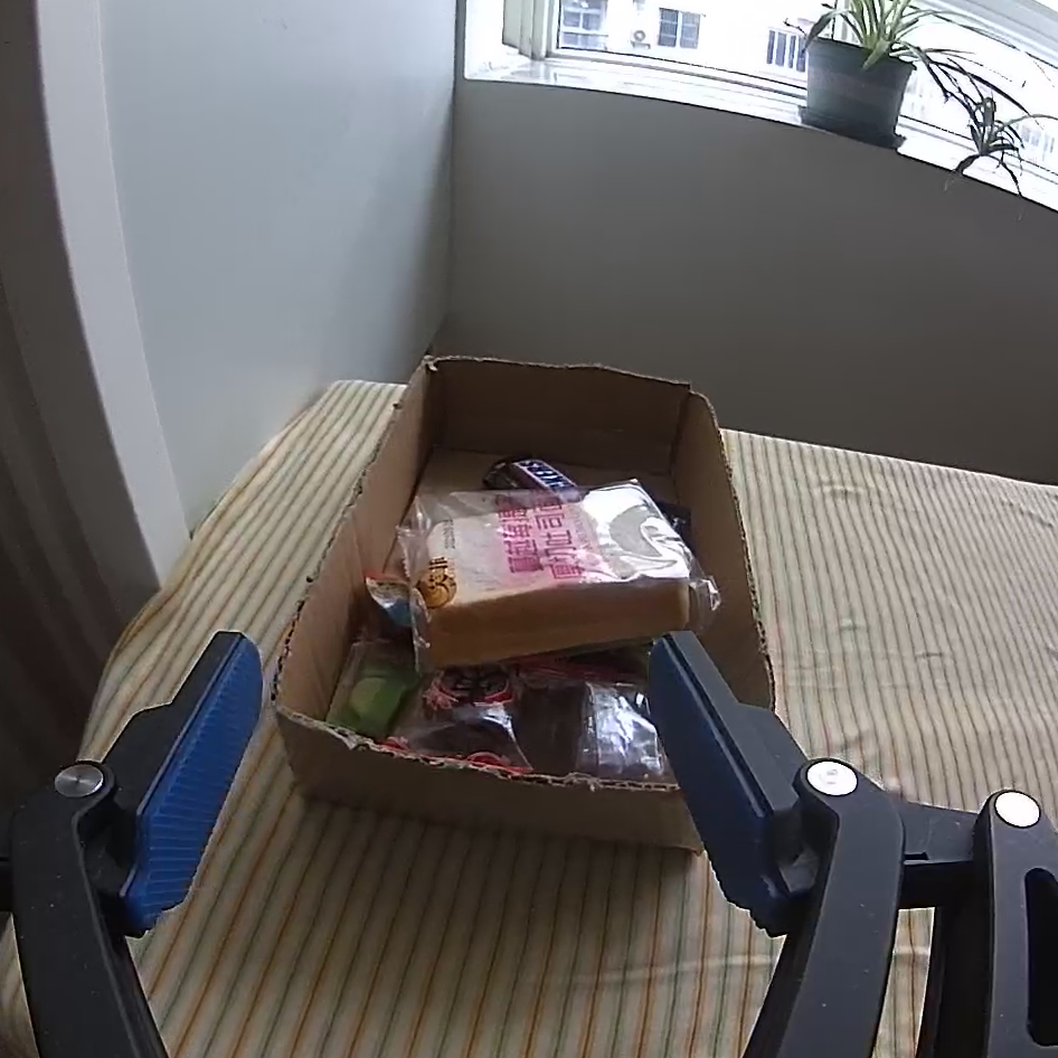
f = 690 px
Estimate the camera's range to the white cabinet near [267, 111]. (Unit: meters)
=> It's roughly 0.342 m from the lens.
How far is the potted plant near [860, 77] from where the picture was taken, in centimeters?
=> 61.8 cm from the camera.
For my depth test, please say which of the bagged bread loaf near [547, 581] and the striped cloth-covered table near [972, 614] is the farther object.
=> The striped cloth-covered table, by depth.
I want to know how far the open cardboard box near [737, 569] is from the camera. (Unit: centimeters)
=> The depth is 27.2 cm.
